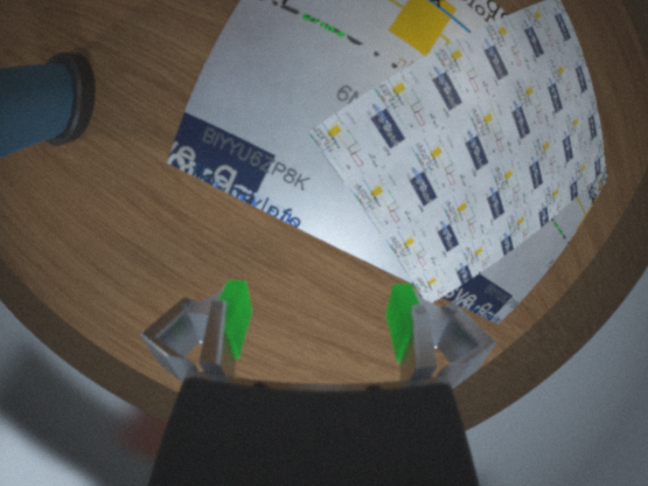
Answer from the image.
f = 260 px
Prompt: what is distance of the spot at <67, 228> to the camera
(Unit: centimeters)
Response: About 20.4 centimeters from the camera.

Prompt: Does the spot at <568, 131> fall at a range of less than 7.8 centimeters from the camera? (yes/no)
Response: no

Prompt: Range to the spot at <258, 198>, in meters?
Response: I'd estimate 0.197 meters.

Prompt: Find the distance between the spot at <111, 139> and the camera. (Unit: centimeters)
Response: Approximately 16.2 centimeters.

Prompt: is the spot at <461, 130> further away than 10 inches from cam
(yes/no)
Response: no

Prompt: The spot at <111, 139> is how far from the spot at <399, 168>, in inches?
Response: About 9.8 inches.

